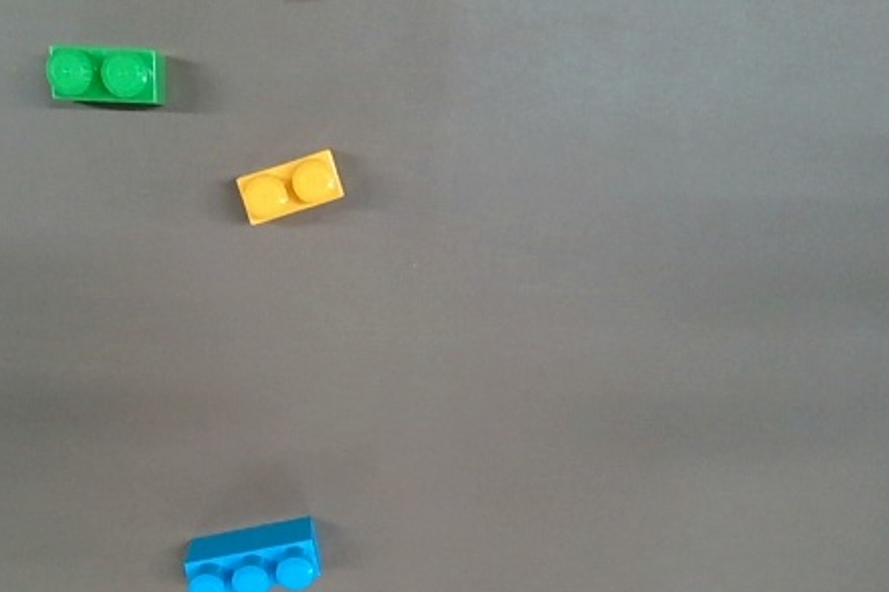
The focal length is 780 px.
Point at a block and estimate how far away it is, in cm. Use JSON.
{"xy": [244, 560], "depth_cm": 55.6}
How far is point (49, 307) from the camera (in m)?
0.541
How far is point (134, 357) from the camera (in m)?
0.554
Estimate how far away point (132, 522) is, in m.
0.590
